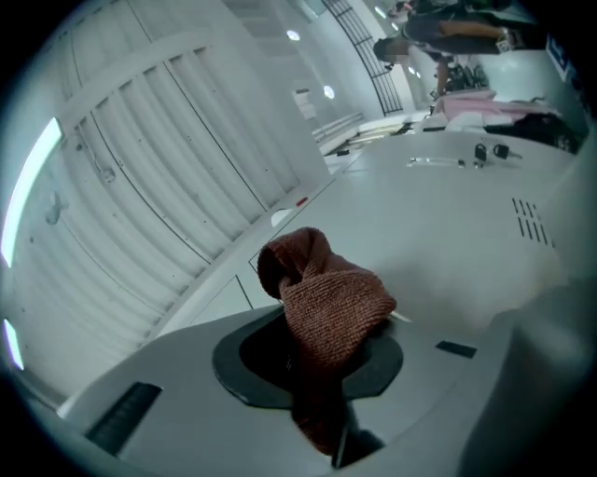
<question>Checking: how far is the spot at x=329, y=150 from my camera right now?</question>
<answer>357.4 centimetres from the camera.</answer>
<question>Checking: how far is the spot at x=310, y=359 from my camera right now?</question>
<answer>6.6 centimetres from the camera.</answer>
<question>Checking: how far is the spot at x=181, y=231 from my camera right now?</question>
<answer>93.1 centimetres from the camera.</answer>
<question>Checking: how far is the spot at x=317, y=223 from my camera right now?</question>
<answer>21.2 centimetres from the camera.</answer>
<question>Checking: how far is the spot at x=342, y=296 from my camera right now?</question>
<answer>6.9 centimetres from the camera.</answer>
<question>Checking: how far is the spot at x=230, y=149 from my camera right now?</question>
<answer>100.5 centimetres from the camera.</answer>
